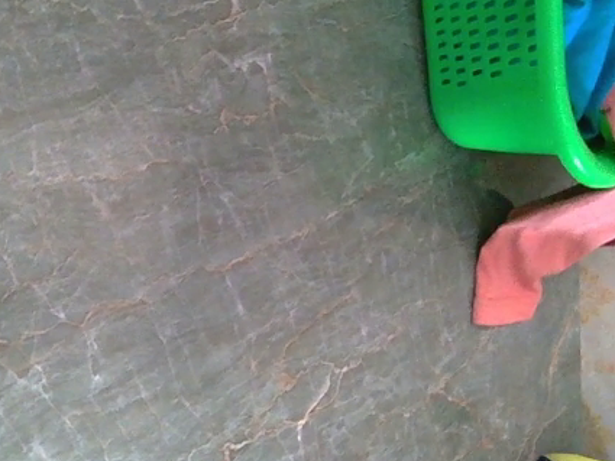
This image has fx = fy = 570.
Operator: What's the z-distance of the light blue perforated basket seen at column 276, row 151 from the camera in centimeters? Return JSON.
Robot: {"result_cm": null}
Operator: How far does pixel column 407, row 32 lie from the point of view of this shot in centimeters? Return JSON.
Robot: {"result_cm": 37.0}
Operator: Can you see the basket? Return JSON.
Robot: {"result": true}
